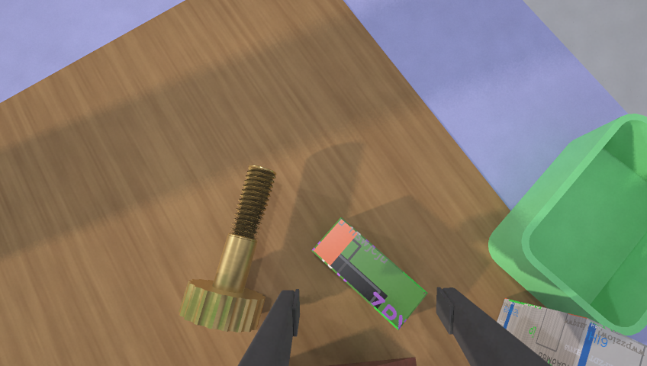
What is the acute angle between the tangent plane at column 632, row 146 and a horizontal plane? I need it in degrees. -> 90
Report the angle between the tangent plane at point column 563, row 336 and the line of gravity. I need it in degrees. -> 0
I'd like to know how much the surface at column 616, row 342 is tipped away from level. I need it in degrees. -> 0
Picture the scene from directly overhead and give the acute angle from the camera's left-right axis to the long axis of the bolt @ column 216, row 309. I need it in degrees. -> 76
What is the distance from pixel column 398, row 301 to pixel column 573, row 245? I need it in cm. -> 10
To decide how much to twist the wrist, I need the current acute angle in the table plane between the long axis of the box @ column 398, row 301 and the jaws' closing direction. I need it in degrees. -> 43
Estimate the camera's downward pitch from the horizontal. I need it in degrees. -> 77
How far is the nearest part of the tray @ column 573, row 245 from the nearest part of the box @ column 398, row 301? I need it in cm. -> 4
